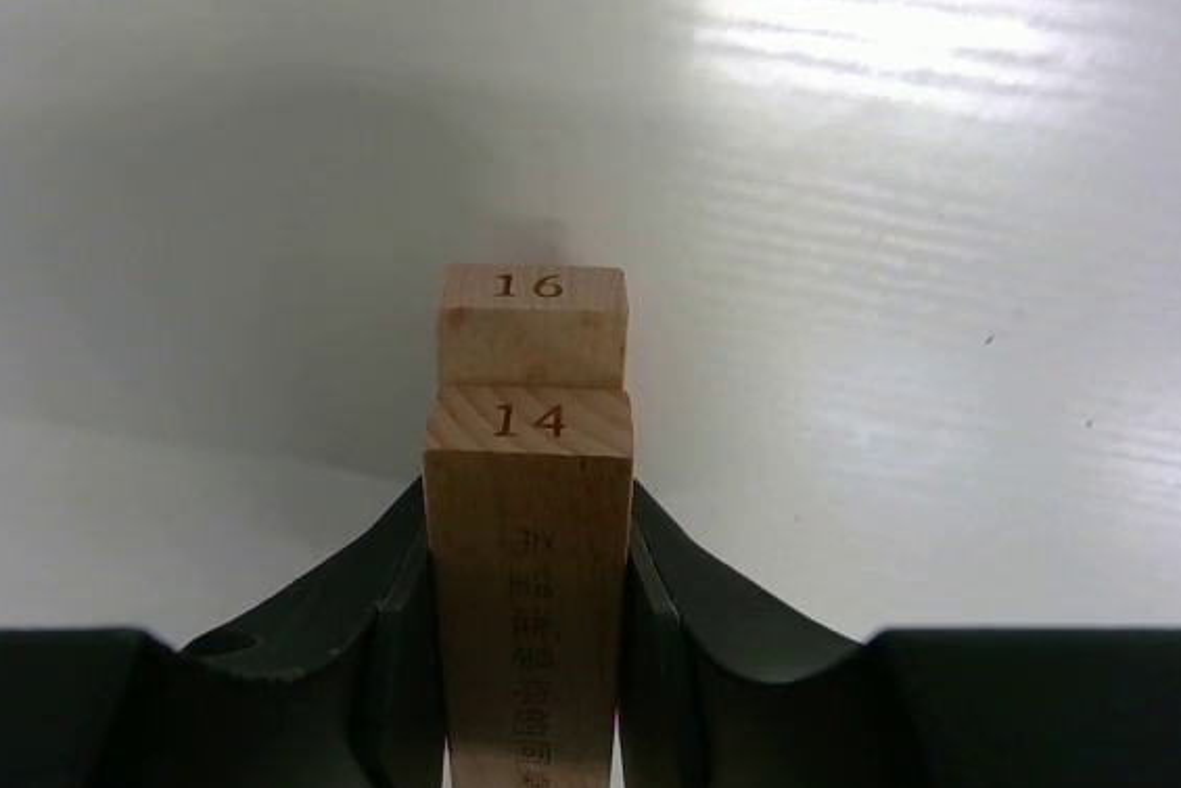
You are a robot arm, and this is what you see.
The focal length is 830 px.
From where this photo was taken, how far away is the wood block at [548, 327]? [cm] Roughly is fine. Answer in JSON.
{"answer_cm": 11}
